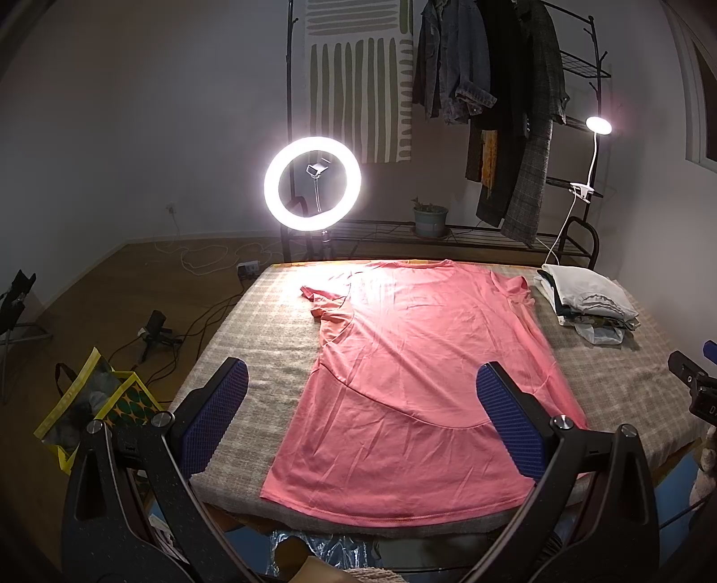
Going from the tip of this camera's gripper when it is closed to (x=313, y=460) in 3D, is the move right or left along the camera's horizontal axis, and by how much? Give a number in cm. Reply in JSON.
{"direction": "left", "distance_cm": 5.9}

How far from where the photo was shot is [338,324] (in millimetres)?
530

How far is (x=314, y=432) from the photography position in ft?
1.087

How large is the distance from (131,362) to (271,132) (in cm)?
148.9

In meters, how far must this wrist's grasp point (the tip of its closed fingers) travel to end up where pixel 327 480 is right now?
0.252

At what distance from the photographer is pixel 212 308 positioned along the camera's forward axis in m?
1.135

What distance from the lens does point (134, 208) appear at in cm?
185.1

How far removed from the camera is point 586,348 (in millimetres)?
412

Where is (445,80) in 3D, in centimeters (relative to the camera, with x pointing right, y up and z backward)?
(28.6, 67.2, -69.0)

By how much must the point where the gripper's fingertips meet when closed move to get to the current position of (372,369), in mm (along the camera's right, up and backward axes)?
(22, -103, -300)

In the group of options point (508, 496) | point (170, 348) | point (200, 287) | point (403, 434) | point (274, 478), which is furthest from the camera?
point (200, 287)

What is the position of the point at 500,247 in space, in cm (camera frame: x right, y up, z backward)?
(61.4, 16.0, -107.2)

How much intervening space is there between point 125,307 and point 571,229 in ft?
8.555

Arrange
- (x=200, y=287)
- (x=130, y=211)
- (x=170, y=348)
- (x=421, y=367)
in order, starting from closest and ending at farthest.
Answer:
1. (x=421, y=367)
2. (x=170, y=348)
3. (x=200, y=287)
4. (x=130, y=211)

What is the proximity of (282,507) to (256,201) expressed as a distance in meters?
1.816

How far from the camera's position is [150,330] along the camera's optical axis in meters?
0.843

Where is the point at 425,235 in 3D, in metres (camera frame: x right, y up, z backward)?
(0.283, 0.206, -1.129)

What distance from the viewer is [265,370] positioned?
44.7 centimetres

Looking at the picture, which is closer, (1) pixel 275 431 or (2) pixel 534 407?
(2) pixel 534 407

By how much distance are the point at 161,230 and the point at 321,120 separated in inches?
74.09

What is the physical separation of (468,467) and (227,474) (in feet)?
1.040

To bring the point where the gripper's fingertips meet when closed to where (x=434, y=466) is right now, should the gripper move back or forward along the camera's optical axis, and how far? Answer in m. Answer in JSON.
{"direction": "forward", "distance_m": 0.146}

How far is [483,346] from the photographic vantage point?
44.9cm

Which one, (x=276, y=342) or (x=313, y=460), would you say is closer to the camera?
(x=313, y=460)

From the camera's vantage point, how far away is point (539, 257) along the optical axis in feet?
4.224

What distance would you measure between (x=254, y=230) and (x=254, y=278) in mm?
640

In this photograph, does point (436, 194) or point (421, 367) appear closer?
point (421, 367)
